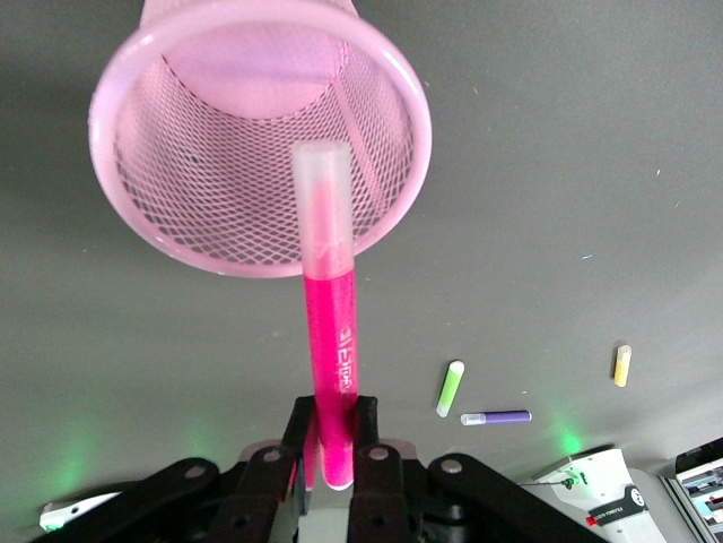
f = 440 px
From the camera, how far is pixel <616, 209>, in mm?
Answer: 327 millimetres or so.
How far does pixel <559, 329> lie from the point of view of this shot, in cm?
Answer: Somewhere near 46.4 centimetres.
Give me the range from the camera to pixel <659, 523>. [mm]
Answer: Its depth is about 1154 millimetres.
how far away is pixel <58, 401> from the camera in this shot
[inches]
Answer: Roughly 14.0 inches.
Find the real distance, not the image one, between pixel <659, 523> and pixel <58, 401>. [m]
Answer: It comes to 1.417 metres.
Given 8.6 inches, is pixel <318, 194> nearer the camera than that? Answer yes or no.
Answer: yes
